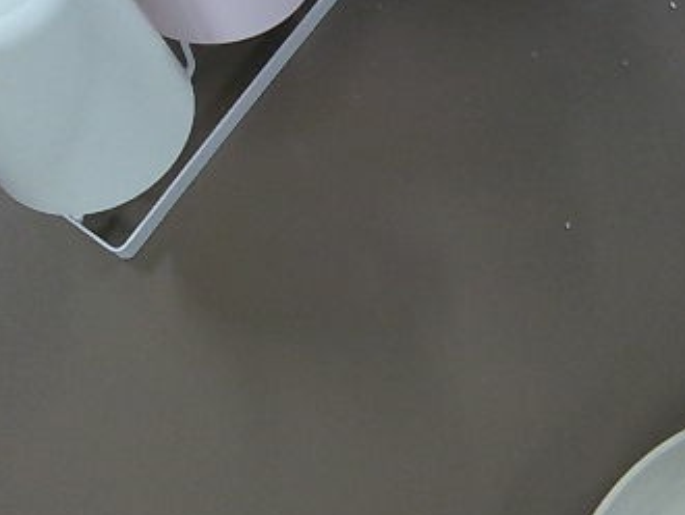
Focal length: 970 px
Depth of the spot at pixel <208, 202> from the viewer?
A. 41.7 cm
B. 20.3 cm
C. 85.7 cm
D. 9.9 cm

A.

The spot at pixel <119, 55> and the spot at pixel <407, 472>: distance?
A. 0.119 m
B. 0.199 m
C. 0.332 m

B.

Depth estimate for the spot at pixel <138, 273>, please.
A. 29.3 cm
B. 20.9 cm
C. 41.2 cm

C.

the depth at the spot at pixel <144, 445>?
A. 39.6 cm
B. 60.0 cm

A.

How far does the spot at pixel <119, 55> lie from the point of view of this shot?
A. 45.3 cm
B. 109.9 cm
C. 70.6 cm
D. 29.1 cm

D.

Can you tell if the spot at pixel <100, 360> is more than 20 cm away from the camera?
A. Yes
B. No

A.

